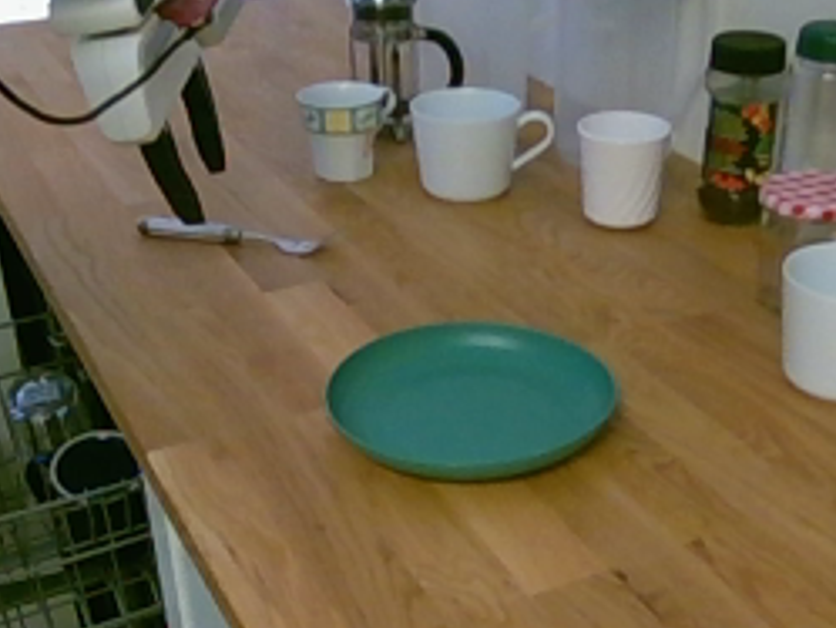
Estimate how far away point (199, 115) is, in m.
1.072
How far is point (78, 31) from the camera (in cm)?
89.6
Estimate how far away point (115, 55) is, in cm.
90.0
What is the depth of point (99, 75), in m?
0.907
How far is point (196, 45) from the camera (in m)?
1.030
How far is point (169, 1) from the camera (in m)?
0.956
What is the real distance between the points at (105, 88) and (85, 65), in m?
0.020
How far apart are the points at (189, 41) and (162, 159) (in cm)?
10.3
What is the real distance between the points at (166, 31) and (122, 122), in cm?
10.2
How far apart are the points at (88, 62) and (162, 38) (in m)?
0.086
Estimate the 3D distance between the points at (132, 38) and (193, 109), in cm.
16.9
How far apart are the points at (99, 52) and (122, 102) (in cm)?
3.6
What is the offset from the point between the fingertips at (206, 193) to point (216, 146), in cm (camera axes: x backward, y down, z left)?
-1.6, -4.3, -0.5
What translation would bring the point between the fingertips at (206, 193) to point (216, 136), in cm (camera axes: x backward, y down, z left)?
-0.9, -5.0, -0.6
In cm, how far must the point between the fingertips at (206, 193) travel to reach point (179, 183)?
6.6
